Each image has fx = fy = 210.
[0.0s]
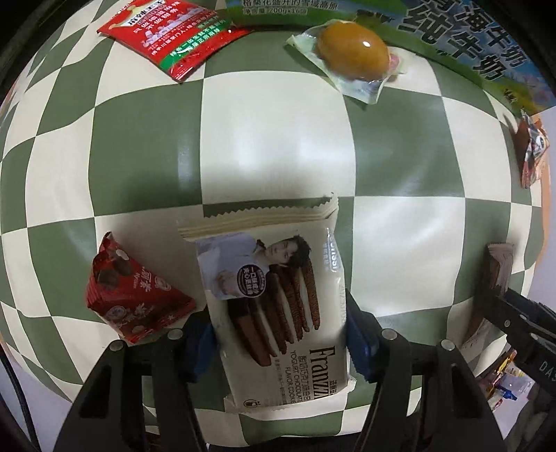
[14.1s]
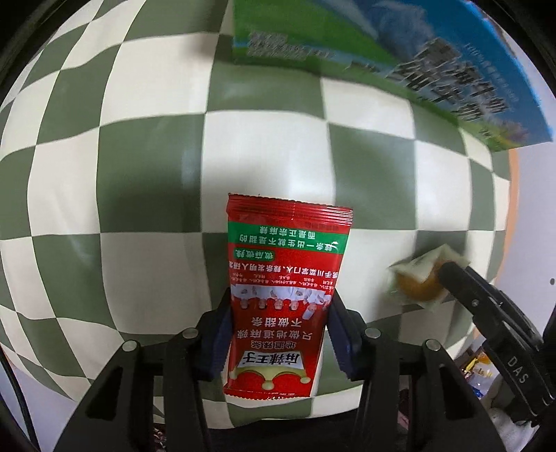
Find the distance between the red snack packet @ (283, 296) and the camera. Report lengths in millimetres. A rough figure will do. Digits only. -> 94
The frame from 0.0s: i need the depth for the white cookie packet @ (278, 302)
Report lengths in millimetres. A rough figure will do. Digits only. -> 85
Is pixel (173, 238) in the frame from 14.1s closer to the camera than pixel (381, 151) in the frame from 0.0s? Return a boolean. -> False
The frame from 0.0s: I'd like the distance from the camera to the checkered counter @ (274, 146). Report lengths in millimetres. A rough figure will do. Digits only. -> 105
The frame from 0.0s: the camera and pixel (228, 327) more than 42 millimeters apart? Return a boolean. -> True
